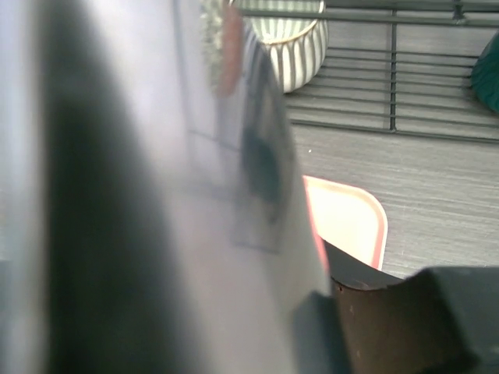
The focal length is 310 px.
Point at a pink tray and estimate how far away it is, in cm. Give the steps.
Location: (347, 216)
Edge pixels: (307, 193), (385, 239)
Apparent size = sqrt((385 - 307)**2 + (239 - 193)**2) = 91 px
True size ~ 8.0 cm
Depth = focal length * true size / apparent size = 310 * 8.0 / 91 = 27.3 cm
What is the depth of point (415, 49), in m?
0.34
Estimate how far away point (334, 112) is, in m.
0.32
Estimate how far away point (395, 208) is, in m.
0.28
